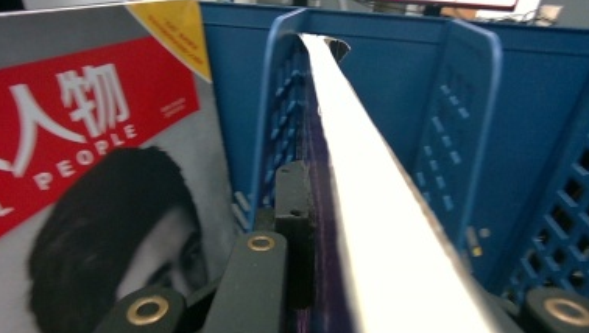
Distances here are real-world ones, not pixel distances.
**The spot at pixel (42, 243) and the spot at pixel (7, 176): distance?**
1.1 in.

**So how far away from us is the spot at pixel (354, 0) in this picture?**
62.0 in.

**What's the front-to-back distance from the spot at pixel (102, 198) to the spot at pixel (218, 164), relative to the camera?**
3.7 in.

**i need the depth for the spot at pixel (42, 243)**
4.7 in.

**I want to know how far the spot at pixel (192, 257) is from the camera.**
8.2 in.

**What's the 3D distance the spot at pixel (22, 313) to the spot at pixel (354, 0)?**
67.6 in.

